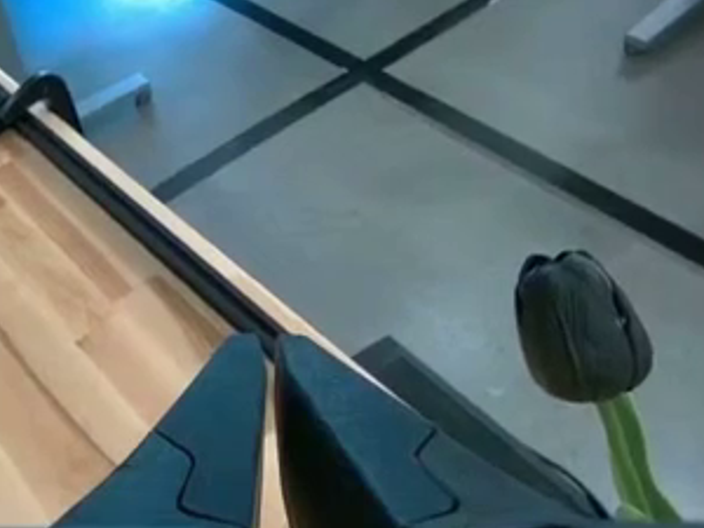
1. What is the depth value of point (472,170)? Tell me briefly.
Roughly 190 centimetres from the viewpoint.
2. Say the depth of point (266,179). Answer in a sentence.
It's roughly 191 centimetres from the lens.
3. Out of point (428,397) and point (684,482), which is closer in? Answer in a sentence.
Point (428,397) is in front.
